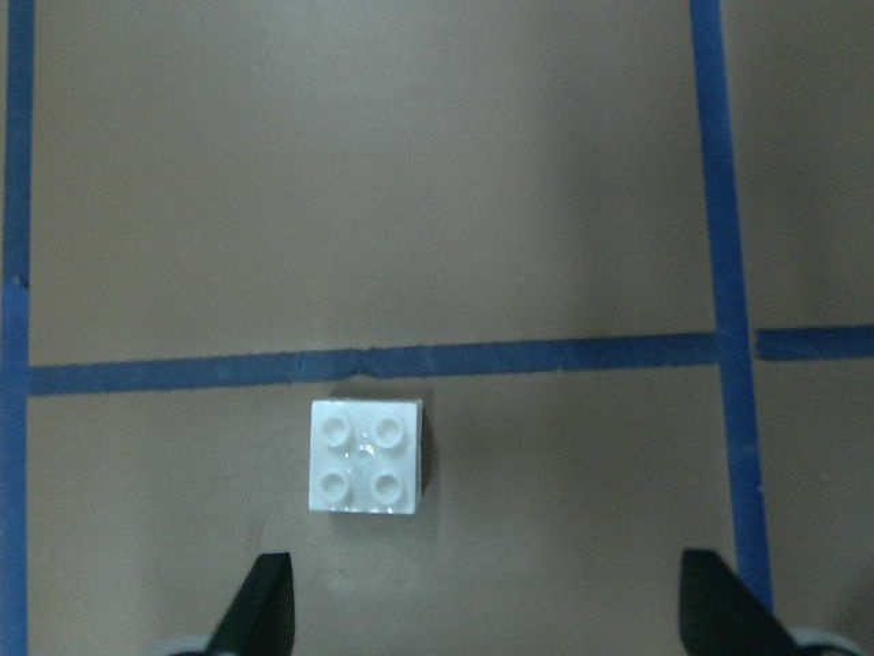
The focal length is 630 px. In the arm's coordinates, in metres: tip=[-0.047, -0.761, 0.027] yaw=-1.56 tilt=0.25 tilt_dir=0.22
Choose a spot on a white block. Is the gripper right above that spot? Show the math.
White block: at (365, 443)
Going straight down, the gripper lands at: (487, 524)
Offset right in the image: about -0.037 m
Offset up in the image: about 0.027 m
Image right, in the arm's axes = (cos(yaw), sin(yaw)) = (cos(-1.56), sin(-1.56)) = (0.011, -1.000)
Image up, in the arm's axes = (-sin(yaw), cos(yaw)) = (1.000, 0.011)
Move = offset right * image right + offset up * image up = -0.037 * (0.011, -1.000) + 0.027 * (1.000, 0.011) = (0.027, 0.037) m
New position = tip + move = (-0.047, -0.761) + (0.027, 0.037) = (-0.020, -0.724) m
Distance to move = sqrt(0.027^2 + 0.037^2) = 0.046 m
Lined up (within 0.02 m)? 0.046 >= 0.02, so no
